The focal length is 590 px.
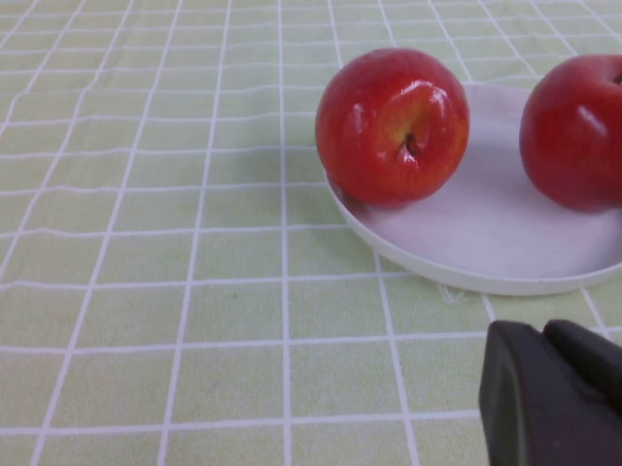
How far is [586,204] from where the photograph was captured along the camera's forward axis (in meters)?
0.308

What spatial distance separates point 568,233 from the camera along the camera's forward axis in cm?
31.4

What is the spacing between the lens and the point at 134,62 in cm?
47.3

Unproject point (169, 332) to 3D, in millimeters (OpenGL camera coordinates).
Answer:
(-63, -40, -271)

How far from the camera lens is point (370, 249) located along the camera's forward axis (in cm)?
31.2

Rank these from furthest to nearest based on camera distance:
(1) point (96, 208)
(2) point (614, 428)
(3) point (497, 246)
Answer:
(1) point (96, 208) → (3) point (497, 246) → (2) point (614, 428)

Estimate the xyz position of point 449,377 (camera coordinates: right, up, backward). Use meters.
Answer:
(0.060, -0.056, -0.252)

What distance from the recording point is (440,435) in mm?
233

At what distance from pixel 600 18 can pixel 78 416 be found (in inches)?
21.03

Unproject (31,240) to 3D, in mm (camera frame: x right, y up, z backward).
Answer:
(-148, 3, -318)

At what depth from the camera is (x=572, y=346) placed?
0.321ft

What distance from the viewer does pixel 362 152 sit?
28.5cm

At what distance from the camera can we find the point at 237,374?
254 mm

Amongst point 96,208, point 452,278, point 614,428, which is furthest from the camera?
point 96,208

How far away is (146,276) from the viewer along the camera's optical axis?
0.298m

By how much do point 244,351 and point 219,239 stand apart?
3.06 inches

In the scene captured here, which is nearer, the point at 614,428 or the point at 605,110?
the point at 614,428

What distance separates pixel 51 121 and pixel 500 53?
13.57 inches

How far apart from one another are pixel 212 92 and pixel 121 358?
9.47 inches

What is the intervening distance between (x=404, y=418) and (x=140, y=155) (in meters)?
0.238

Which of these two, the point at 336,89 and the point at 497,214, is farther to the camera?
the point at 497,214

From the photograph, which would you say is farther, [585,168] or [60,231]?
[60,231]

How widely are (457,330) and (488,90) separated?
7.72 inches
